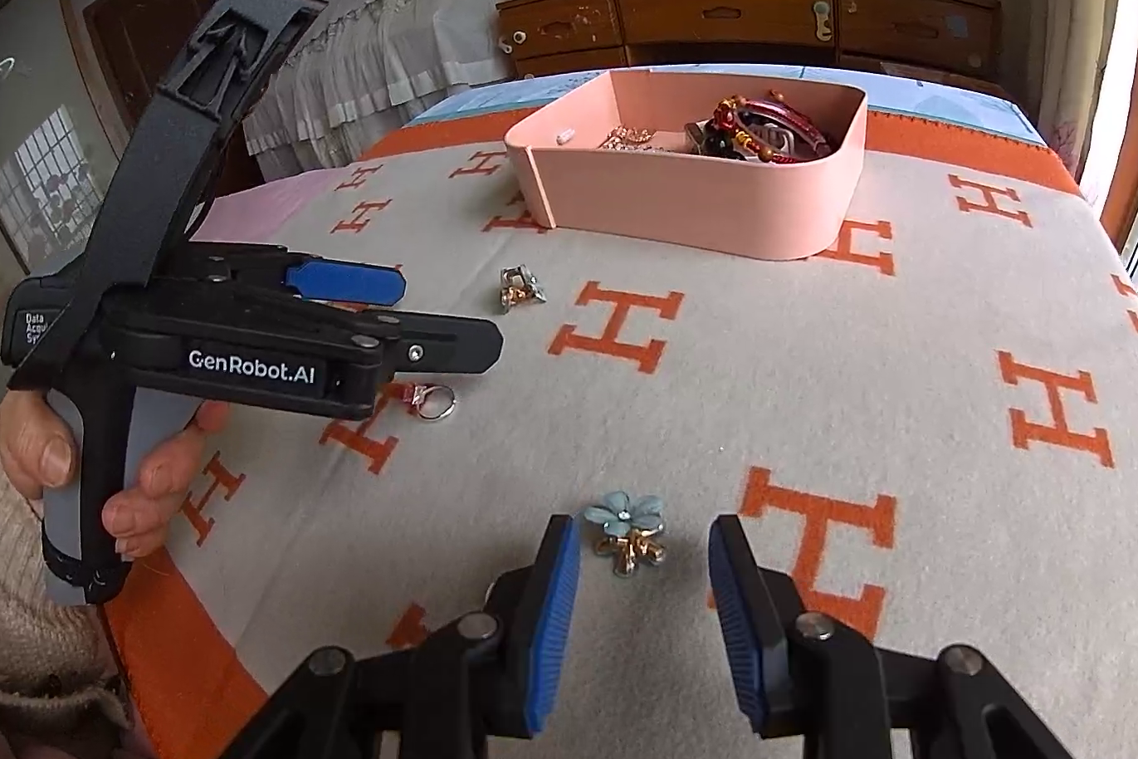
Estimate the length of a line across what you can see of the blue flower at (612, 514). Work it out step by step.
True size ~ 2.1 cm
Edges: (582, 514), (661, 514)
Size in the image = 661 - 582 = 79 px
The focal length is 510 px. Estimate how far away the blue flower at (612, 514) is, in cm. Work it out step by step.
Depth = focal length * true size / size in the image = 510 * 2.1 / 79 = 13.6 cm
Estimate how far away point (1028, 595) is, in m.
0.105
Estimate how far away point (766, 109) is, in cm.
24.2
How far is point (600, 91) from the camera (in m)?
0.297
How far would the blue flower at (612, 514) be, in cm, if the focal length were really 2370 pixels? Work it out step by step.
Depth = focal length * true size / size in the image = 2370 * 2.1 / 79 = 63.0 cm
